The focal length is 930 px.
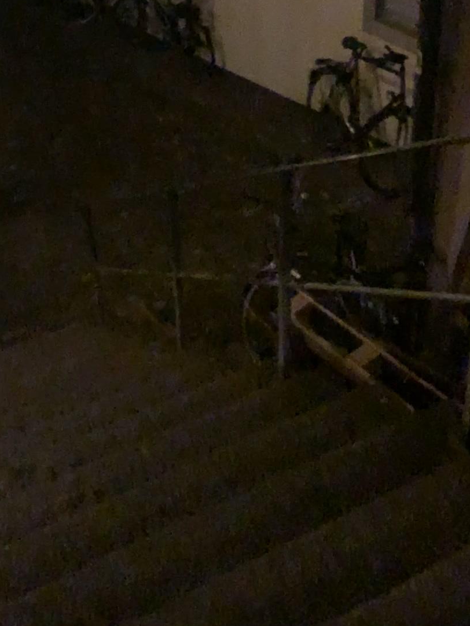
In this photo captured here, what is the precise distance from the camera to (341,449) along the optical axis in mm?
2531

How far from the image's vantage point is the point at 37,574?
2.42m

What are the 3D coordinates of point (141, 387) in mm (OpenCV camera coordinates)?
(-382, 307, 3864)

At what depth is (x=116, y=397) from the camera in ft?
12.6

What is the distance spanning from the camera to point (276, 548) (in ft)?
6.82

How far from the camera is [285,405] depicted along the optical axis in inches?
123

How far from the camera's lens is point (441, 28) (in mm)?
3734

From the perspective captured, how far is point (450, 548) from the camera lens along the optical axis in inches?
76.2

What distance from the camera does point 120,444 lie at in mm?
3187

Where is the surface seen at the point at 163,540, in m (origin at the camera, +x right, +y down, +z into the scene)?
(-0.17, 0.55, 2.30)

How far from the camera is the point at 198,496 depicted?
8.37 feet
